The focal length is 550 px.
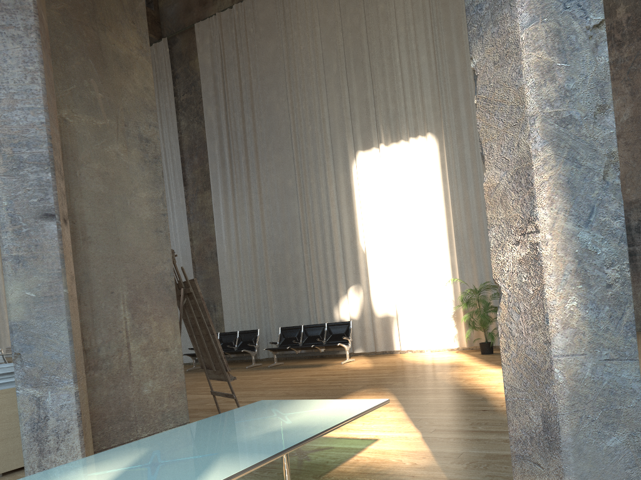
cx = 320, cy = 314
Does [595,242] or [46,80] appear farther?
[46,80]

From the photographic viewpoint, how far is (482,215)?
10603mm

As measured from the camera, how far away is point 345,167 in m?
12.1

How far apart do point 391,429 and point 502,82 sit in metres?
3.52

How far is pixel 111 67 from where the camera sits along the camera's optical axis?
457cm

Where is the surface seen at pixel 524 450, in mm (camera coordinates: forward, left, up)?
(1916, -712, -474)

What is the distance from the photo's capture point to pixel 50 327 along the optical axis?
124 inches

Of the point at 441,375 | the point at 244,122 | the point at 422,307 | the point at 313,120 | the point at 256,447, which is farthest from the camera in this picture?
the point at 244,122

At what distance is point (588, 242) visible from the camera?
174cm

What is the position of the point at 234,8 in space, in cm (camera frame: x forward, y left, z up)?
(1328, 208, 740)

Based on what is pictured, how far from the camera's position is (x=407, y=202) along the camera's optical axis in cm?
1136

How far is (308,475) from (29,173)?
255 centimetres

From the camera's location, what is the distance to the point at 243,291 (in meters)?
13.7

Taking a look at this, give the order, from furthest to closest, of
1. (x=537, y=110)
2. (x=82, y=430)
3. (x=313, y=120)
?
(x=313, y=120) > (x=82, y=430) > (x=537, y=110)

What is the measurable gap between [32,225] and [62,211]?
0.72ft

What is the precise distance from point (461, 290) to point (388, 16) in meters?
5.87

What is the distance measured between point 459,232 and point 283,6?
6742 millimetres

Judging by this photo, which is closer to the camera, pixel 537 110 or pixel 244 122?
pixel 537 110

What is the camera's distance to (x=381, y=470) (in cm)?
369

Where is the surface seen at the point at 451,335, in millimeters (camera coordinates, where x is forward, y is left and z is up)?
(11049, -2634, -423)

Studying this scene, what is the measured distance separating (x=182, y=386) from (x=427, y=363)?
18.2 feet

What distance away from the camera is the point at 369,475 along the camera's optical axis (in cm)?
361

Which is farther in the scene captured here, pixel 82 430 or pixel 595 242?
pixel 82 430
